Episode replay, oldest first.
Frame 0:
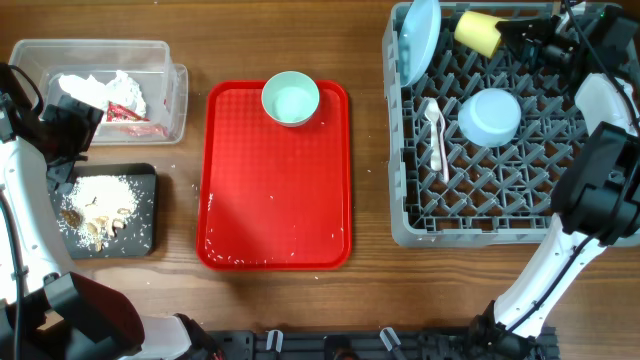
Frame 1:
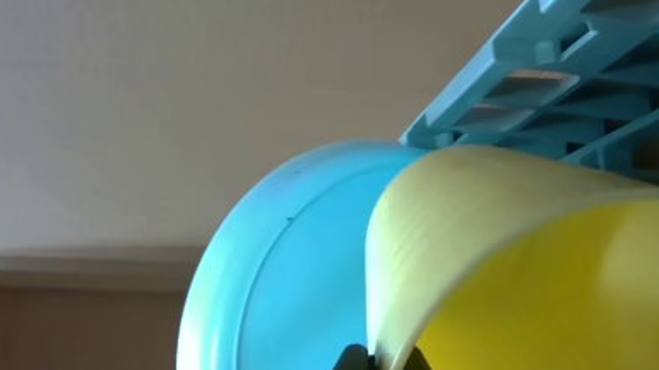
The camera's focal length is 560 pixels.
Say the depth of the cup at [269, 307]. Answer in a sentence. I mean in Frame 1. It's roughly 8.2 inches from the lens.
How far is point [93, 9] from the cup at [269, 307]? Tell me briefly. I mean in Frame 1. Roughly 9.0 inches.
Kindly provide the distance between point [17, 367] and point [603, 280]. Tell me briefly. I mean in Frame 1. Around 49.3 inches, point to point.
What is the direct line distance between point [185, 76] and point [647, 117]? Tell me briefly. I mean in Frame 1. Just about 12.4 inches.
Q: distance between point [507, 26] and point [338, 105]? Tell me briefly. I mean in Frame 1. Looks like 12.0 inches.
